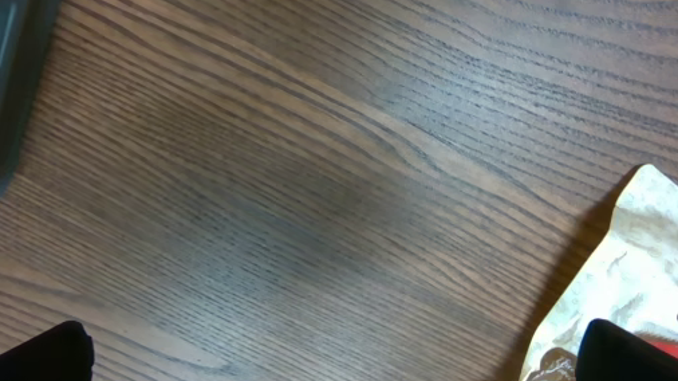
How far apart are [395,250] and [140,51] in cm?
16.1

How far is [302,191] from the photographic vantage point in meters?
0.221

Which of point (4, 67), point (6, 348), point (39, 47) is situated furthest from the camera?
point (6, 348)

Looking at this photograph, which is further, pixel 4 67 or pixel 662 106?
pixel 662 106

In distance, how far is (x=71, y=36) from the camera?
0.206 metres

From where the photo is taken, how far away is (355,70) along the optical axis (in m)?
0.208

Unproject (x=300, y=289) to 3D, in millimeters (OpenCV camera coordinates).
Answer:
(-21, 53, 233)

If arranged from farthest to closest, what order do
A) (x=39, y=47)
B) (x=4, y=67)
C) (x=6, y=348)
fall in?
(x=6, y=348) > (x=39, y=47) > (x=4, y=67)

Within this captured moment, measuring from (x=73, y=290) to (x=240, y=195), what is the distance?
11.3 centimetres

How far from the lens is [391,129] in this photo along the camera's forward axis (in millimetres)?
214

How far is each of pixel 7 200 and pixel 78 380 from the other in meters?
0.187

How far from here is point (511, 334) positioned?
23.7cm

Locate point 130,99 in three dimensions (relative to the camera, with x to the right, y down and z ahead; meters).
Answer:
(-0.104, -0.045, 0.212)

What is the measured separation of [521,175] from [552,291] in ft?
0.216

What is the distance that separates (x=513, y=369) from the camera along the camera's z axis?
9.54 inches

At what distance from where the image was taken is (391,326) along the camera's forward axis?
237 millimetres

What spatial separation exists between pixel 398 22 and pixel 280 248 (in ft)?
0.413

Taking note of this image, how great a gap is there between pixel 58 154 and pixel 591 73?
0.875ft

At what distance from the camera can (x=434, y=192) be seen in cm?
22.1

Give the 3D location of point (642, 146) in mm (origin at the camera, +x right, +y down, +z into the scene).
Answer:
(146, -21, 215)

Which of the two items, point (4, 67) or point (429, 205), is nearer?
point (4, 67)

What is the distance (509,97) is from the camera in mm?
210
